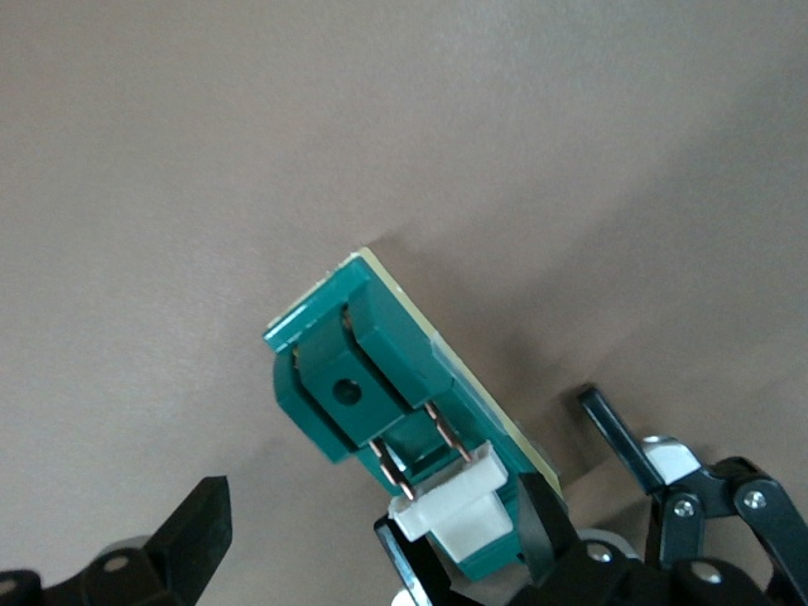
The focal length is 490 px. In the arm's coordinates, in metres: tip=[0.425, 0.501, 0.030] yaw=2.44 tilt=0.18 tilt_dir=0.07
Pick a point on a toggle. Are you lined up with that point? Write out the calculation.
Toggle: at (455, 510)
Spot straight below the gripper: (375, 479)
Error right in the image ≈ 0.028 m
Error up in the image ≈ -0.002 m
Image right, in the arm's axes = (cos(yaw), sin(yaw)) = (cos(2.44), sin(2.44)) = (-0.764, 0.645)
Image up, in the arm's axes = (-sin(yaw), cos(yaw)) = (-0.645, -0.764)
Move = error right × image right + error up × image up = 0.028 × (-0.764, 0.645) + (-0.002) × (-0.645, -0.764) = (-0.020, 0.020) m
Target = tip + move = (0.425, 0.501) + (-0.020, 0.020) = (0.405, 0.521) m
Length of the move = √((-0.020)² + 0.020²) = 0.028 m
Lined up (within 0.02 m)? 0.028 ≥ 0.02, so no
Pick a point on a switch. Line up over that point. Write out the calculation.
Switch: at (379, 366)
Spot straight below the gripper: (375, 479)
Error right in the image ≈ 0.005 m
Error up in the image ≈ 0.046 m
Image right, in the arm's axes = (cos(yaw), sin(yaw)) = (cos(2.44), sin(2.44)) = (-0.764, 0.645)
Image up, in the arm's axes = (-sin(yaw), cos(yaw)) = (-0.645, -0.764)
Move = error right × image right + error up × image up = 0.005 × (-0.764, 0.645) + 0.046 × (-0.645, -0.764) = (-0.033, -0.032) m
Target = tip + move = (0.425, 0.501) + (-0.033, -0.032) = (0.392, 0.469) m
Length of the move = √((-0.033)² + (-0.032)²) = 0.046 m
Lined up before moving (within 0.02 m)? 0.046 ≥ 0.02, so no
